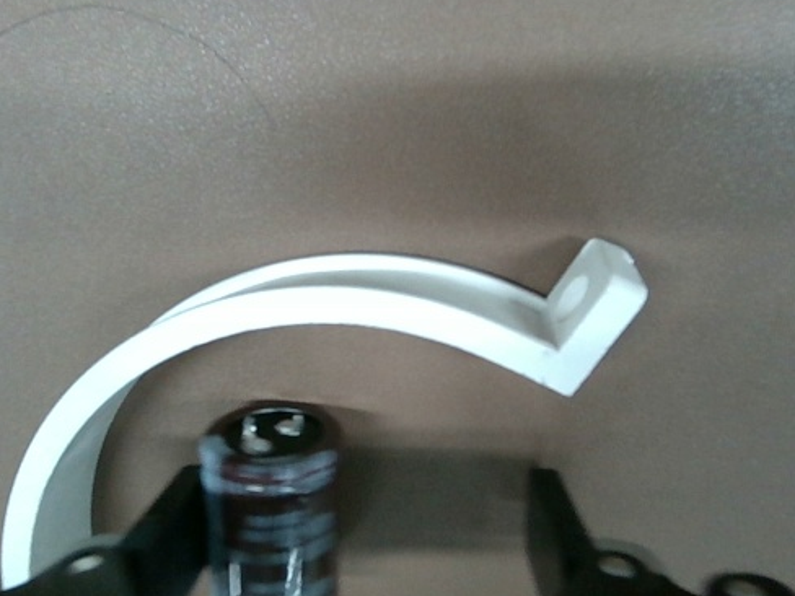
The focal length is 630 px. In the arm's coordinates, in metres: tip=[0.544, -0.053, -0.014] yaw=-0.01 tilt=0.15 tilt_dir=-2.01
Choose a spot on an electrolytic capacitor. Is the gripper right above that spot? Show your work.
Electrolytic capacitor: at (276, 528)
Where the gripper would land: (369, 510)
Offset right in the picture ≈ -0.015 m
Offset up in the picture ≈ 0.016 m, ignoring height (the point only appears below the landing spot because of the viewpoint)
Picture right, in the arm's axes = (cos(yaw), sin(yaw)) = (cos(-0.01), sin(-0.01)) = (1.000, -0.010)
Picture up, in the arm's axes = (-sin(yaw), cos(yaw)) = (0.010, 1.000)
Move = offset right × picture right + offset up × picture up = -0.015 × (1.000, -0.010) + 0.016 × (0.010, 1.000) = (-0.015, 0.016) m
Goal = tip + move = (0.544, -0.053) + (-0.015, 0.016) = (0.529, -0.037) m
Distance to move = √((-0.015)² + 0.016²) = 0.022 m
Lined up (within 0.02 m)? 0.022 ≥ 0.02, so no
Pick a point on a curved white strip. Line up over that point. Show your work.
Curved white strip: at (373, 295)
Where the gripper would land: (369, 510)
Offset right in the picture ≈ 0.007 m
Offset up in the picture ≈ 0.066 m
Picture right, in the arm's axes = (cos(yaw), sin(yaw)) = (cos(-0.01), sin(-0.01)) = (1.000, -0.010)
Picture up, in the arm's axes = (-sin(yaw), cos(yaw)) = (0.010, 1.000)
Move = offset right × picture right + offset up × picture up = 0.007 × (1.000, -0.010) + 0.066 × (0.010, 1.000) = (0.008, 0.066) m
Goal = tip + move = (0.544, -0.053) + (0.008, 0.066) = (0.552, 0.013) m
Distance to move = √(0.008² + 0.066²) = 0.066 m
Lined up before moving (within 0.02 m)? 0.066 ≥ 0.02, so no
